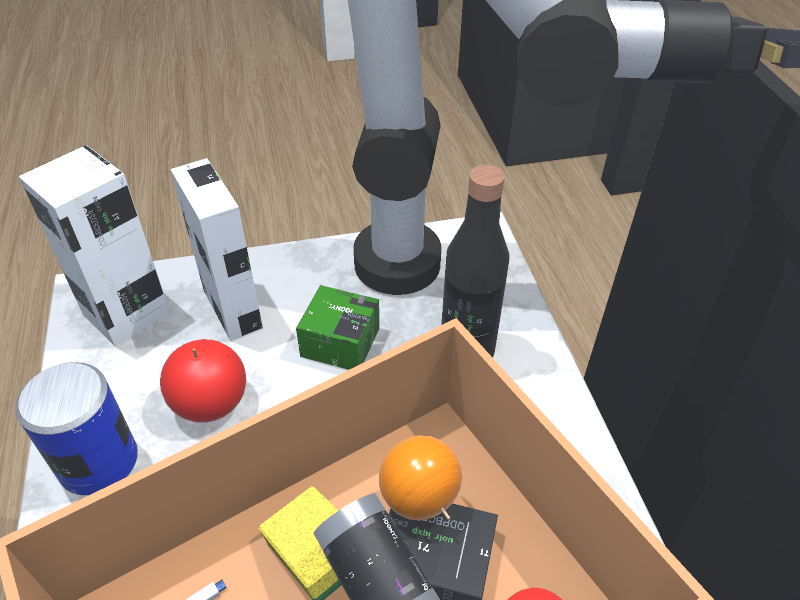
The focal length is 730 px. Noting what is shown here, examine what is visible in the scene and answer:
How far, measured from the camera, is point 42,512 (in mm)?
657

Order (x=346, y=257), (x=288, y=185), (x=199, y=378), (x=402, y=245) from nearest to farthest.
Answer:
1. (x=199, y=378)
2. (x=402, y=245)
3. (x=346, y=257)
4. (x=288, y=185)

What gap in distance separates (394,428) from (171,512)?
0.725 feet

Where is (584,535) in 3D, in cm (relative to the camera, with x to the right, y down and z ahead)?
(15.1, 19.3, 59.5)

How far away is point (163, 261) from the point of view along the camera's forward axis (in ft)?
2.894

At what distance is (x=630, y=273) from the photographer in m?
1.063

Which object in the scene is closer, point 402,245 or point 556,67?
point 556,67

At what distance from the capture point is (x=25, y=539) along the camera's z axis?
51.9 centimetres

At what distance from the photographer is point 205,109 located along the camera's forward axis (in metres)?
2.726

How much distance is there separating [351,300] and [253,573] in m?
0.288

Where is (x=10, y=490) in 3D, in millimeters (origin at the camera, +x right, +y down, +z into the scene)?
(-881, 431, 1647)

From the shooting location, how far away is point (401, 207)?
2.539 feet

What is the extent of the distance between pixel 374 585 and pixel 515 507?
0.194 meters

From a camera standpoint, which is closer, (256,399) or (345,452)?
(345,452)

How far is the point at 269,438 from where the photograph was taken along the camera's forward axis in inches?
23.84

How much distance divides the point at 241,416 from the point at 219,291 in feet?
0.420

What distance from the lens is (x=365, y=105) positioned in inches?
27.67
